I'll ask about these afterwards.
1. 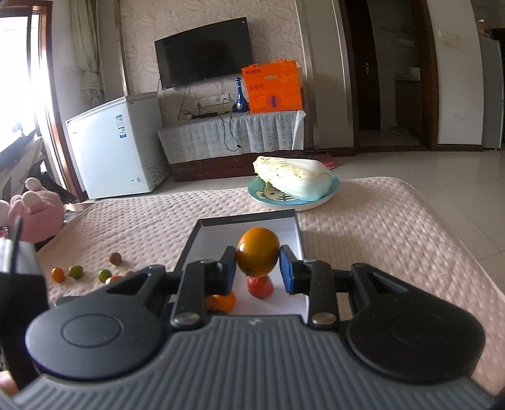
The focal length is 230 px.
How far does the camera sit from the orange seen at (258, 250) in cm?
12.7 centimetres
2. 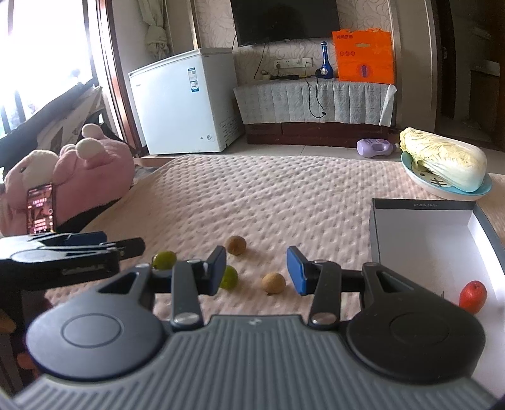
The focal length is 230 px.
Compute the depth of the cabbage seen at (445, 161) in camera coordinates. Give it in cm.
30.5 centimetres
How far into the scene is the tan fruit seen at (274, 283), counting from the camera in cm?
22.4 centimetres
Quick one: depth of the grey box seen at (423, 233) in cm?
25.0 centimetres
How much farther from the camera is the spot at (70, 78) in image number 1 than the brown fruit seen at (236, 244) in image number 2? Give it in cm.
141.1 centimetres
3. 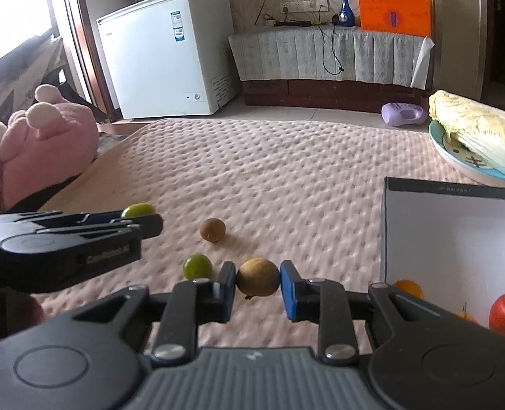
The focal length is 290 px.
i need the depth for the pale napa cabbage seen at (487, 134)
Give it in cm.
28.8 centimetres
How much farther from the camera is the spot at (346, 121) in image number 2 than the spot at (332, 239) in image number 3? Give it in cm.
126.1 centimetres
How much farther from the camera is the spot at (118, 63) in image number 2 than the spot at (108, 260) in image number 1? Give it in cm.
131.7 centimetres
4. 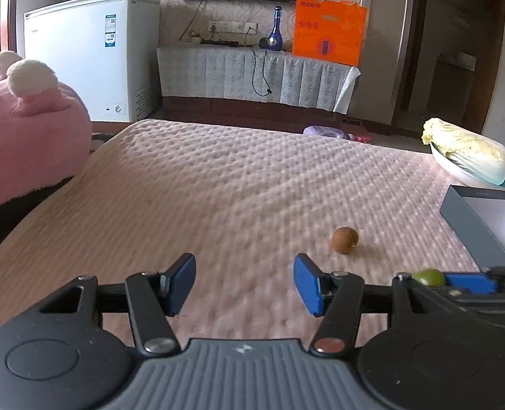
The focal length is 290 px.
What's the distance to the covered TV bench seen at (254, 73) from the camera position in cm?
155.3 centimetres
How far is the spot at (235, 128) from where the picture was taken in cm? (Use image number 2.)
201.9 centimetres
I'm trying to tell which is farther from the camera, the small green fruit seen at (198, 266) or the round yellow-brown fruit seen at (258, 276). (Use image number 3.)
the small green fruit
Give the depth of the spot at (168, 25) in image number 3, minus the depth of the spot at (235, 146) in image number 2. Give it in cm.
-51.6 centimetres
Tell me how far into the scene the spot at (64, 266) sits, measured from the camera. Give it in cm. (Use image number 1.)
36.7 centimetres
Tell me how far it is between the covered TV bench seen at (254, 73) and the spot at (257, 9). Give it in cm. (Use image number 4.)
60.1 centimetres
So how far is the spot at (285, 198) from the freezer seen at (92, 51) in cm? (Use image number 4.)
160.6 centimetres
